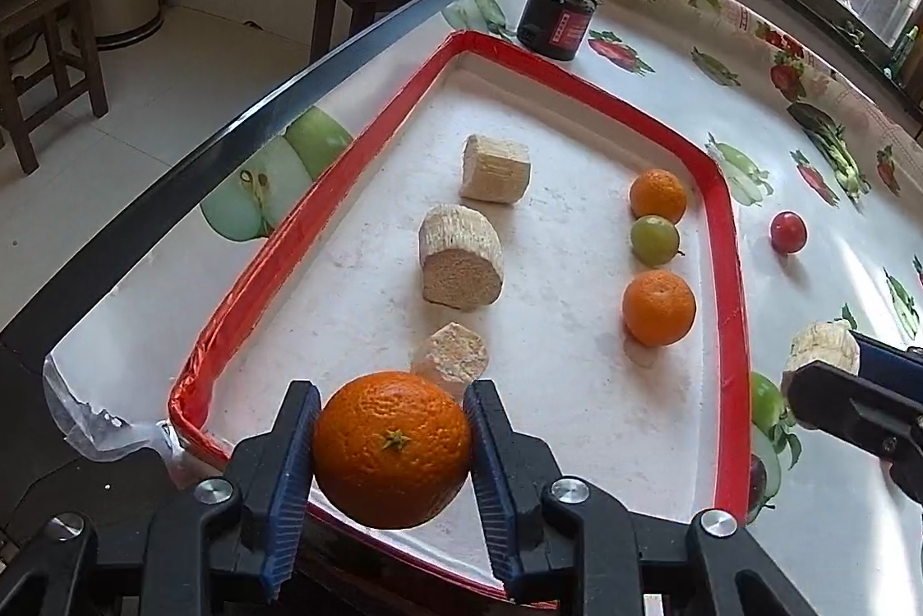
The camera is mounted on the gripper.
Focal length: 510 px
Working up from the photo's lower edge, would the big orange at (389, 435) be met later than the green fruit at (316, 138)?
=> No
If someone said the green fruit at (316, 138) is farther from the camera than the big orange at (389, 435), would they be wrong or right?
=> Right
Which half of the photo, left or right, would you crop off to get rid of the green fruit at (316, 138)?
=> Left
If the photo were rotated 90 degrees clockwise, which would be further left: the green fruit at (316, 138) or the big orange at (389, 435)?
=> The big orange
